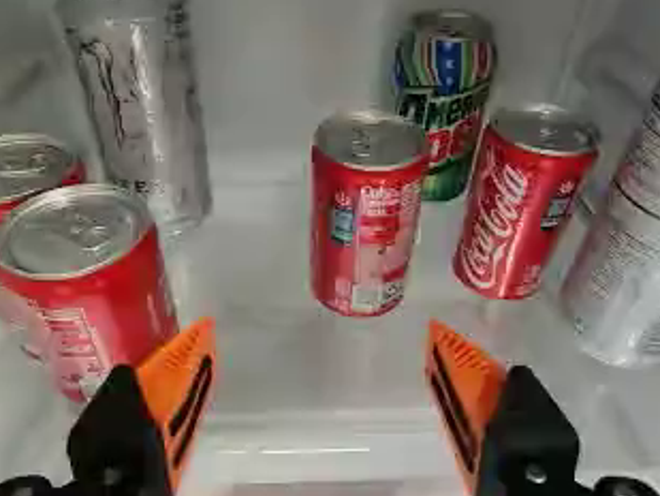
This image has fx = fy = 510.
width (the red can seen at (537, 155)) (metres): 0.051
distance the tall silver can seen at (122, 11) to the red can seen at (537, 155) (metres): 0.215
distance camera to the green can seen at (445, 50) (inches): 12.1
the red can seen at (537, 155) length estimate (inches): 4.3
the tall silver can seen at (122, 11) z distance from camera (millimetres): 251
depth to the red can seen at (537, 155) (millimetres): 246
